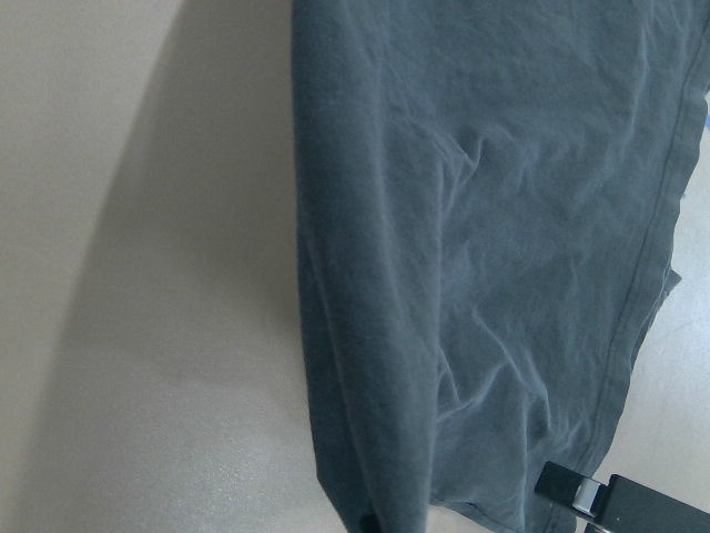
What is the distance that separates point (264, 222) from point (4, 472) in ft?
0.45

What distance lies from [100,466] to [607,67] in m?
0.37

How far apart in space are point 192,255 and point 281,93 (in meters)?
0.08

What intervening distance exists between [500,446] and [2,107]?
11.79 inches

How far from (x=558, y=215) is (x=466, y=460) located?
16.0cm

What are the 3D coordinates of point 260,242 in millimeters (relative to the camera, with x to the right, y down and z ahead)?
(-42, -12, 229)

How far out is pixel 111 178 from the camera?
0.20 metres

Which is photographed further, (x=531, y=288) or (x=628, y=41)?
(x=628, y=41)

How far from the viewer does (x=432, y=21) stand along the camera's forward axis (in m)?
0.27

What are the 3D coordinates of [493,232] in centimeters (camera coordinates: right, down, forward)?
(7.9, -2.1, 29.7)

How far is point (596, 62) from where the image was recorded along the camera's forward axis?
33.2 centimetres

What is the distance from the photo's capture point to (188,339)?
0.22m

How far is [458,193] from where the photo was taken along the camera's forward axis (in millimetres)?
279

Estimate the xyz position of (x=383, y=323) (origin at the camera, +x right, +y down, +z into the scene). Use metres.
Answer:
(0.010, 0.019, 0.183)

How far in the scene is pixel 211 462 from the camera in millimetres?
227

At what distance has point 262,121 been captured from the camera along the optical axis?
224 mm

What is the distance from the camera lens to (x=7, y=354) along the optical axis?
7.29 inches

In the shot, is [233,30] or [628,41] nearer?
[233,30]

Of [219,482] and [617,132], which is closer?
[219,482]

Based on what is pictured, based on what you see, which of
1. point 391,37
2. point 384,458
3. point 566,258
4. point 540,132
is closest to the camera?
point 384,458

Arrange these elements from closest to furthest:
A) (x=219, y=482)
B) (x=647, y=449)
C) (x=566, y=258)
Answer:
(x=219, y=482) < (x=566, y=258) < (x=647, y=449)

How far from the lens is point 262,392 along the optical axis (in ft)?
0.77

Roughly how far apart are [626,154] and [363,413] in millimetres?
289
